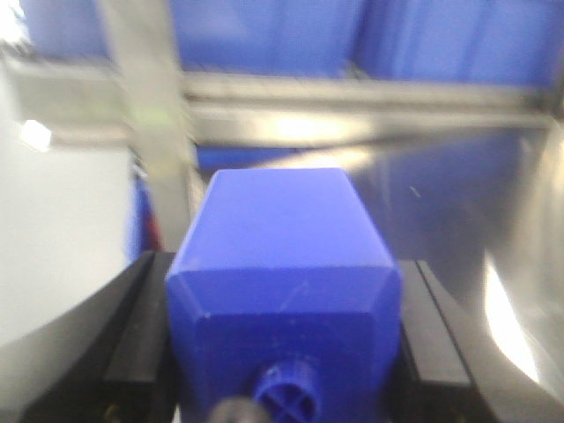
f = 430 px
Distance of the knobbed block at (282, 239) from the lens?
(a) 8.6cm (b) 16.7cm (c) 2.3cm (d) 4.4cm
a

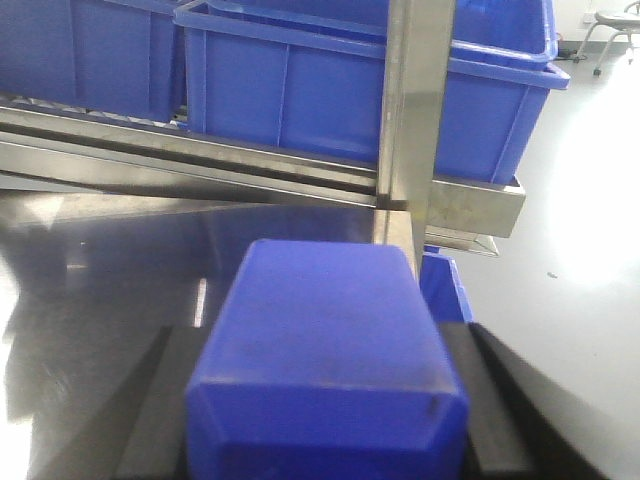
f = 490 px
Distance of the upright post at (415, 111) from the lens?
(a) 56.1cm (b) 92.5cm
a

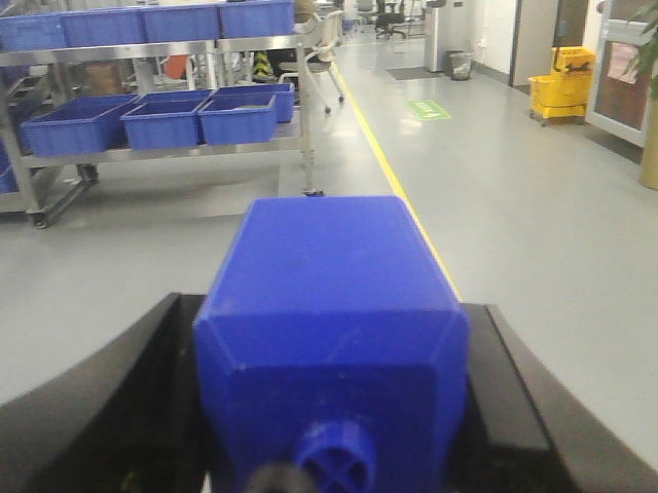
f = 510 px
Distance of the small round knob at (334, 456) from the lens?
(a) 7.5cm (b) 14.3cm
a

